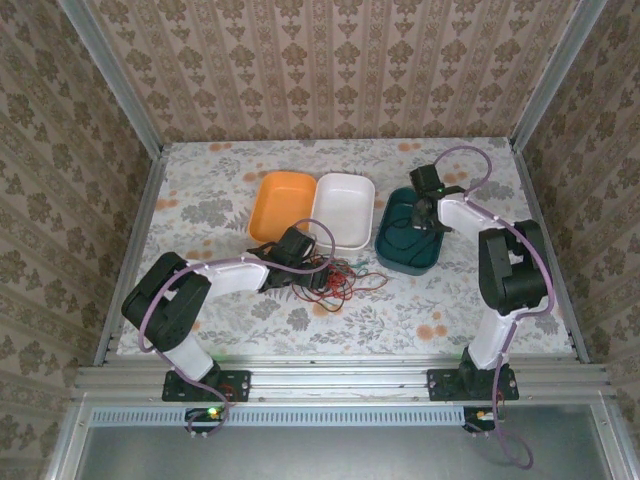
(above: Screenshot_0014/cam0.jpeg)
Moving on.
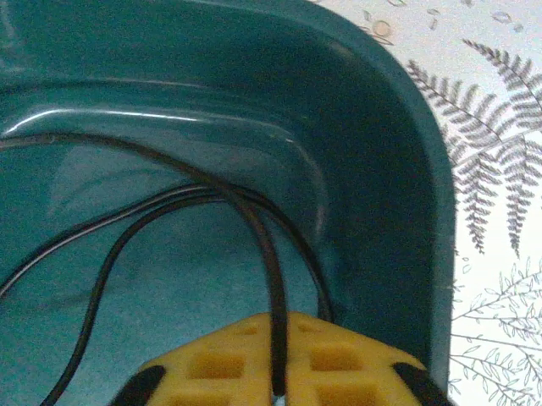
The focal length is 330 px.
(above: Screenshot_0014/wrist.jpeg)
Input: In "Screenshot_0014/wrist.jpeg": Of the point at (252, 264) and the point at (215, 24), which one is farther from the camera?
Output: point at (252, 264)
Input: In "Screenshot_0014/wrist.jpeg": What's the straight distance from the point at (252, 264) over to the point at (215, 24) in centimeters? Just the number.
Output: 8.8
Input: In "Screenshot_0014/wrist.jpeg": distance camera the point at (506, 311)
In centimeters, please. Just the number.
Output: 15.1
